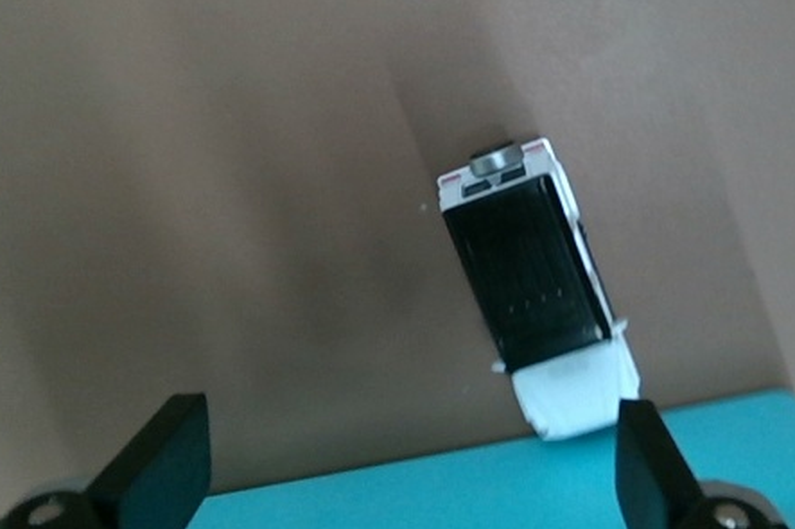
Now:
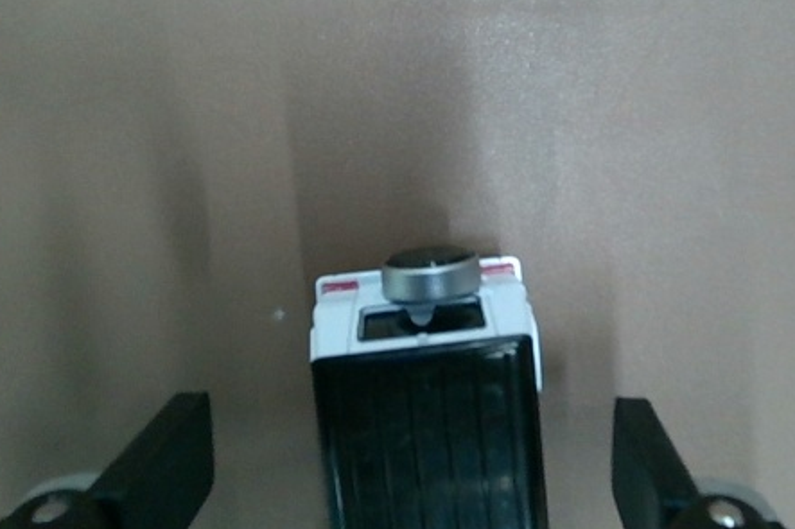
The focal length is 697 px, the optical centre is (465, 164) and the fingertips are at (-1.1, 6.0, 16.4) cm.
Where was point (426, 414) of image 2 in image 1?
[505, 224]
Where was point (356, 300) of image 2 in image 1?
[459, 181]
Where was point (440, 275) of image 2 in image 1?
[499, 155]
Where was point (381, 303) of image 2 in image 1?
[472, 179]
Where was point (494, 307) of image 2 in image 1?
[531, 165]
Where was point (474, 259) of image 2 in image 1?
[517, 143]
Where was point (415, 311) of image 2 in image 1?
[491, 179]
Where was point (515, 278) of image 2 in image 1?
[545, 151]
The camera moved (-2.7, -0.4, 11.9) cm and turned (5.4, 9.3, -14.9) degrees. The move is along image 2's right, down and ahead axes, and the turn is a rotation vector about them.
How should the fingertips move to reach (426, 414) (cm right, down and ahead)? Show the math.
In image 1: (505, 224)
Lens distortion: small
With the camera's turn undone = (505, 224) rotated by (-5.4, -9.3, 14.9) degrees = (367, 285)
Shift in y = 285 - 414 = -129 px
Pixels from centre = 285 - 164 = 121 px
Depth = (focal length * move down - pixels from centre * move ahead) / shift = (697 * (-0.4) - 121 * 11.9) / (-129) = (-278.8 - 1439.9) / (-129) = -1718.7 / (-129) = 13.3 cm
Right of the camera = (x - centre x) * depth / focal length = (426 - 465) * 13.3 / 697 = -0.7 cm
Down from the camera = (y - centre y) * depth / focal length = (414 - 164) * 13.3 / 697 = 4.8 cm
Offset = (right, down, depth) - fingertips = (-0.7, 4.8, 13.3) - (-1.1, 6.0, 16.4) = (0.4, -1.2, -3.1) cm
If I closed now, would that point be between the fingertips? maybe
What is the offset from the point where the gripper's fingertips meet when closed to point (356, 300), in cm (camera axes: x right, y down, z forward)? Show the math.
In image 1: (459, 181)
Lens distortion: small
With the camera's turn undone = (459, 181) rotated by (-5.4, -9.3, 14.9) degrees = (333, 230)
Shift in y = 230 - 300 = -70 px
Pixels from centre = 230 - 164 = 66 px
Depth = (focal length * move down - pixels from centre * move ahead) / shift = (697 * (-0.4) - 66 * 11.9) / (-70) = (-278.8 - 785.4) / (-70) = -1064.2 / (-70) = 15.2 cm
Right of the camera = (x - centre x) * depth / focal length = (356 - 465) * 15.2 / 697 = -2.4 cm
Down from the camera = (y - centre y) * depth / focal length = (300 - 164) * 15.2 / 697 = 3.0 cm
Offset = (right, down, depth) - fingertips = (-2.4, 3.0, 15.2) - (-1.1, 6.0, 16.4) = (-1.3, -3.0, -1.2) cm
If I closed now, would that point be between the fingertips? no
